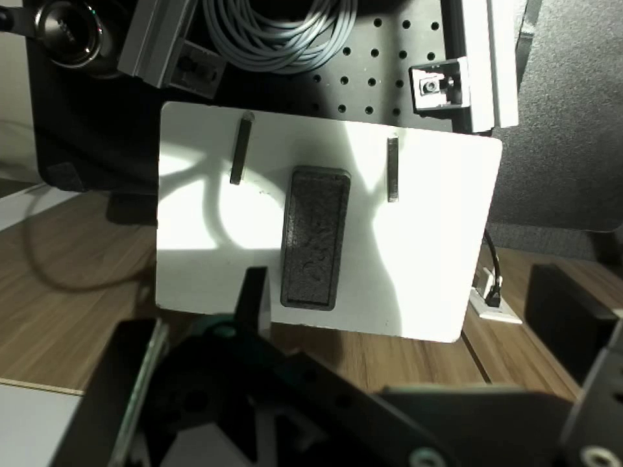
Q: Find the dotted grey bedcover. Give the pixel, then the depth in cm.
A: No dotted grey bedcover visible.
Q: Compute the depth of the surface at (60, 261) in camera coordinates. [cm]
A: Around 90.7 cm.
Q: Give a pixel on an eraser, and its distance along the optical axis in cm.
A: (316, 240), 43.0 cm
